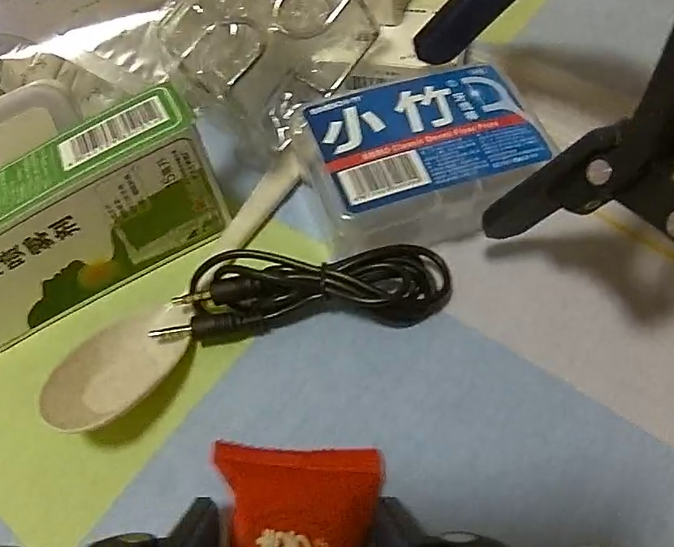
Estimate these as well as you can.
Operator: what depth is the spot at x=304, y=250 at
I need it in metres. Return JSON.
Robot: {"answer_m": 0.219}
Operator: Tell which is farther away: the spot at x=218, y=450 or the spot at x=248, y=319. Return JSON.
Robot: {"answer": "spot at x=248, y=319"}
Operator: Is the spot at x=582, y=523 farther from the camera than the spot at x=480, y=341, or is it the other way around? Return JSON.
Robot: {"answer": "spot at x=480, y=341"}
